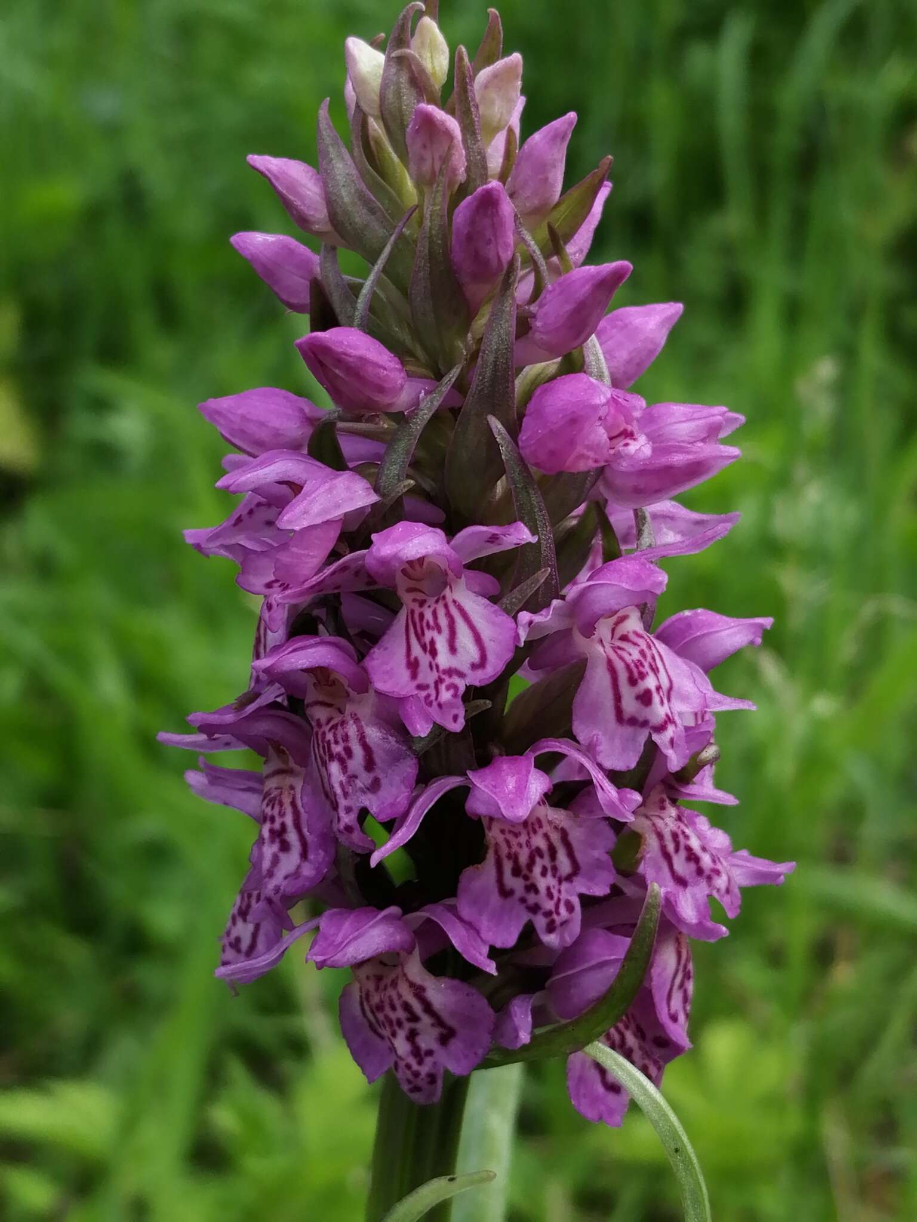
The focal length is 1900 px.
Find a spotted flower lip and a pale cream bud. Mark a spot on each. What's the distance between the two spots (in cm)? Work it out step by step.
Spotted flower lip: at (624, 667), depth ≈ 13.4 cm
Pale cream bud: at (498, 94), depth ≈ 14.8 cm
Offset in the image plane ≈ 4.5 cm
Depth offset = 14.8 − 13.4 = 1.4 cm
Distance = √(offset in the image plane² + depth offset²) = √(4.5² + 1.4²) = 4.7 cm
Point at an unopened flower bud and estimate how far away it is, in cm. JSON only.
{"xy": [483, 241], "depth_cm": 13.5}
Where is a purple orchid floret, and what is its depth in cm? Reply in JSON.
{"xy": [282, 265], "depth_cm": 14.7}
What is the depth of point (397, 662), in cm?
13.0
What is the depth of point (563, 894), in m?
0.130
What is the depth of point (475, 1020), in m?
0.131
